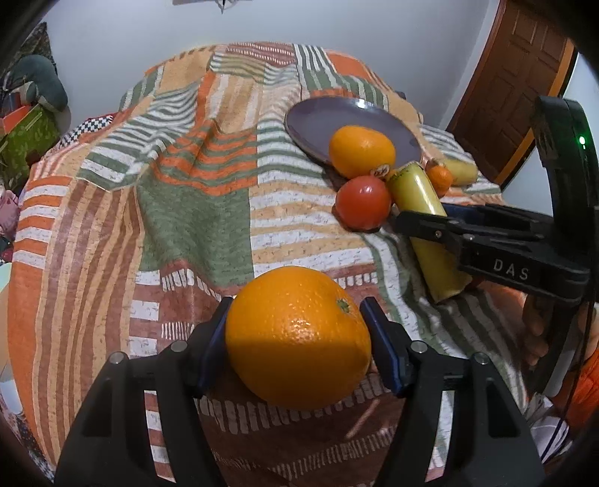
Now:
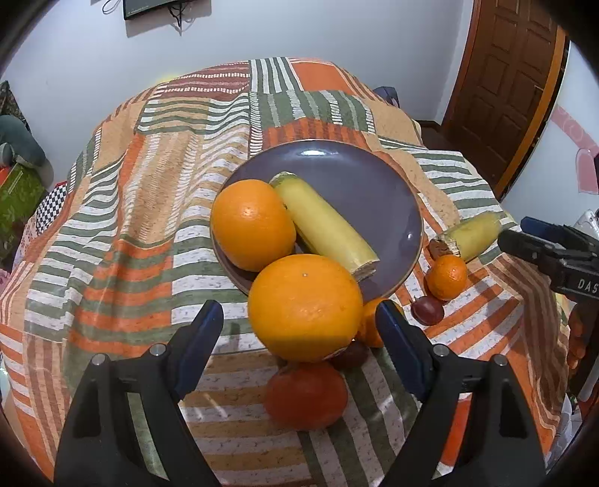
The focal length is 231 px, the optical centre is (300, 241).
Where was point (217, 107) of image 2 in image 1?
[271, 70]
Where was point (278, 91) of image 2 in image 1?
[317, 69]
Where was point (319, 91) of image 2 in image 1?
[349, 75]
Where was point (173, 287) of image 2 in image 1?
[258, 149]
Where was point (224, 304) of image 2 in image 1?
[298, 161]
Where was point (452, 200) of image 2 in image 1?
[442, 153]
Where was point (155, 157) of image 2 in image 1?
[228, 86]
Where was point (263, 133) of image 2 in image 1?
[309, 92]
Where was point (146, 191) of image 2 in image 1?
[227, 102]
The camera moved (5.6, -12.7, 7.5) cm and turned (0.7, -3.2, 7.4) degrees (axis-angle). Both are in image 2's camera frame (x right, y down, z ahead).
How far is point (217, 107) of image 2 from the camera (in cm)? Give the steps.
In image 1: (271, 70)
Lens distortion: too large to triangulate
Depth by eye ~ 33.4 cm
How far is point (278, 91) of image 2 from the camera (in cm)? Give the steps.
In image 1: (317, 69)
Lens distortion: too large to triangulate
Depth by eye ~ 36.8 cm
